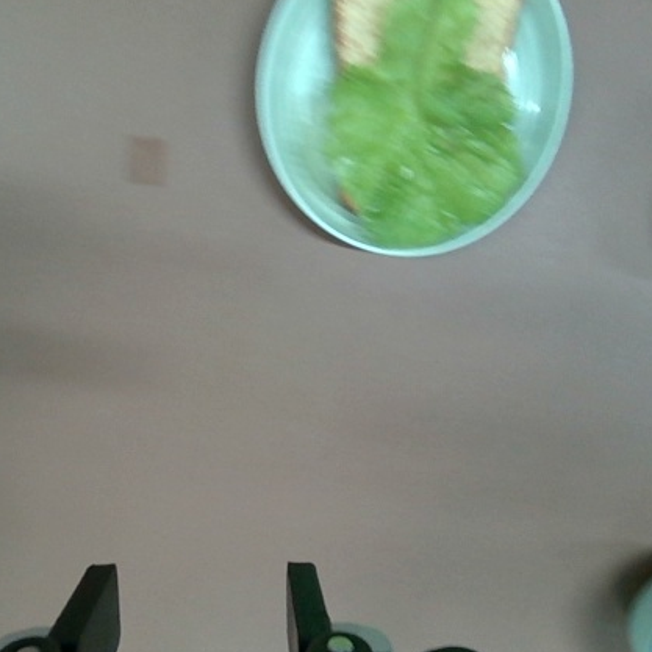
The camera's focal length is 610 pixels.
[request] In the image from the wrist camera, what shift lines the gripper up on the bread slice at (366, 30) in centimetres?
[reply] right: 8.5 cm, then up: 24.5 cm
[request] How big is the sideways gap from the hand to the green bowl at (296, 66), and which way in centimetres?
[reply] right: 4.4 cm
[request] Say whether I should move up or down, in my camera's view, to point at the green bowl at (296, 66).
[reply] up
